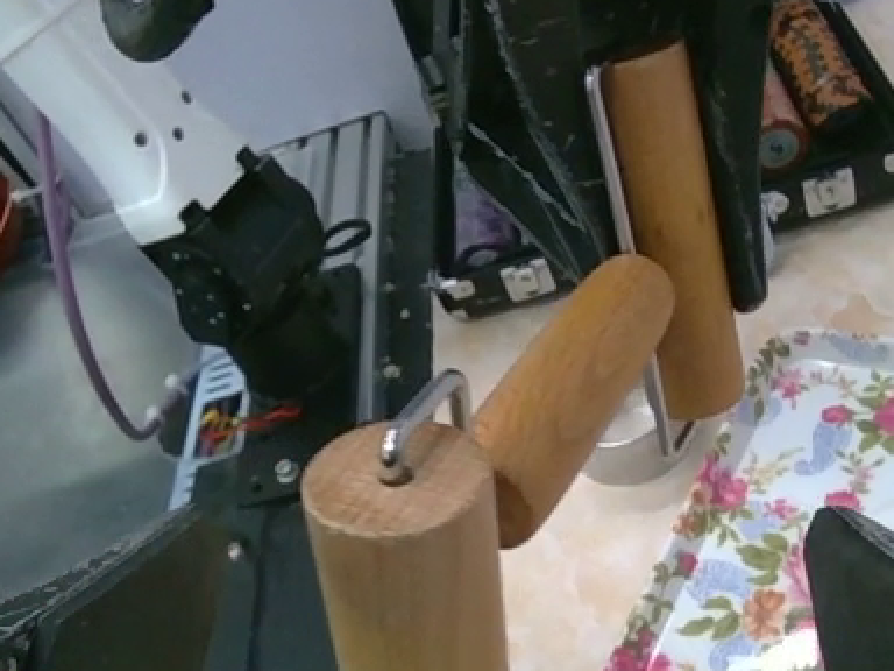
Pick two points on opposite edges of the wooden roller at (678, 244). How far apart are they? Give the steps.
Real size: about 10.1 cm
Edges: (642, 56), (711, 415)
Size in the image = sqrt((711 - 642)^2 + (415 - 56)^2) = 366 px
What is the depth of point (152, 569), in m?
0.120
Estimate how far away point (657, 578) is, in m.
0.458
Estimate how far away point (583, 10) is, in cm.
24.9
